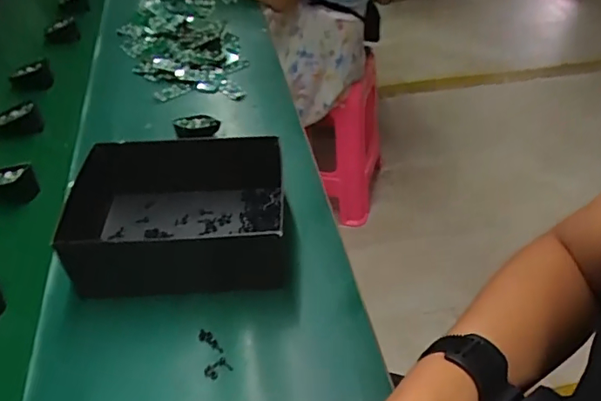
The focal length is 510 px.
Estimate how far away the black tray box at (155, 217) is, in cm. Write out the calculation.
Edge pixels: (54, 232), (284, 220)
Physical span ≈ 27.6 cm
Apparent span = √((284 - 54)² + (232 - 220)²) = 230 px
Depth = focal length × physical span / apparent span = 510 × 27.6 / 230 = 61.2 cm
